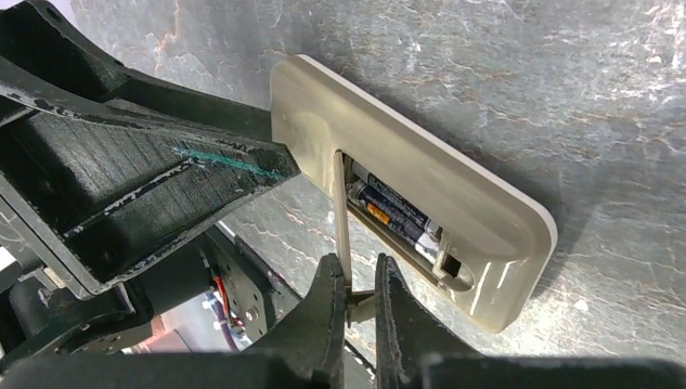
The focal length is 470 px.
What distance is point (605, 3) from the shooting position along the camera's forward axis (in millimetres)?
104

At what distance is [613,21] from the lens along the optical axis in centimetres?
10.3

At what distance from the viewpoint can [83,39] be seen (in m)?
0.213

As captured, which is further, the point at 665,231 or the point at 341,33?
the point at 341,33

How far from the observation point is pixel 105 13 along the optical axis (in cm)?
40.3

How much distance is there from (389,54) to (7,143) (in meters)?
0.126

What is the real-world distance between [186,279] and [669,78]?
35.0 centimetres

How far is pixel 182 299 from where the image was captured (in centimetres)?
37.8

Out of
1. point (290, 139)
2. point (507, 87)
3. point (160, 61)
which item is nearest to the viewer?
point (507, 87)

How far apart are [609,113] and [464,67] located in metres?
0.045

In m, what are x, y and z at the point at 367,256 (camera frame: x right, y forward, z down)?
(0.012, 0.223, 0.030)

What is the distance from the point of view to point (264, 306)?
0.339m

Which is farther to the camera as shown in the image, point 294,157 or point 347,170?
point 294,157

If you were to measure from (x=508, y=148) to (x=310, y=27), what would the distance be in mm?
98

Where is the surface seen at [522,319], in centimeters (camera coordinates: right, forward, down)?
(6.3, 15.8, 4.3)

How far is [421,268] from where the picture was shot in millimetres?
155

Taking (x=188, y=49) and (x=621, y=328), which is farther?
(x=188, y=49)

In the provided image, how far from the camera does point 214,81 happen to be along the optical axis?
28.5 centimetres

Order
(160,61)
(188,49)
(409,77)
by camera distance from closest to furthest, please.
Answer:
1. (409,77)
2. (188,49)
3. (160,61)

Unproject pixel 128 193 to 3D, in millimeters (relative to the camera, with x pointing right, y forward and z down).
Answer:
(-74, 166, 0)

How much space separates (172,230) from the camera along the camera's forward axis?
0.582 ft

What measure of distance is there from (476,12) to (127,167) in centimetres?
12.4

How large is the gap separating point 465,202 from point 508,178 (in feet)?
0.062
